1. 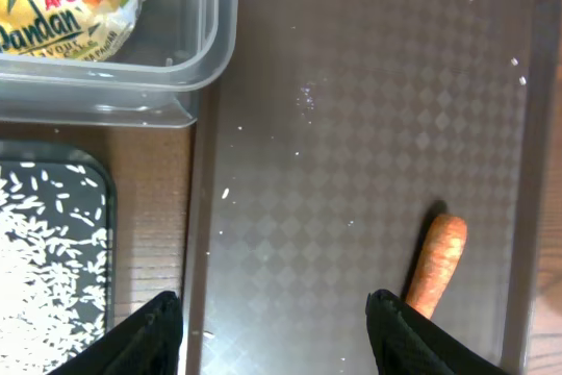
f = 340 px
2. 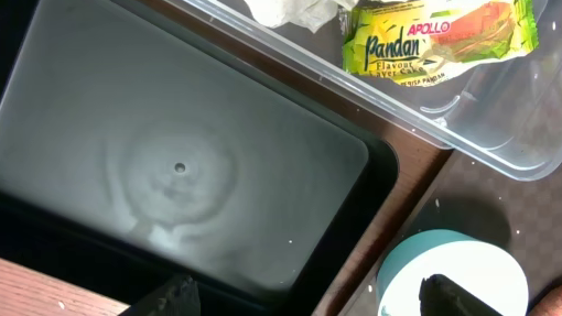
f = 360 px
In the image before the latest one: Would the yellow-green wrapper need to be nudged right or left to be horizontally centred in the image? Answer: right
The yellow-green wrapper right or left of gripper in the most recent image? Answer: right
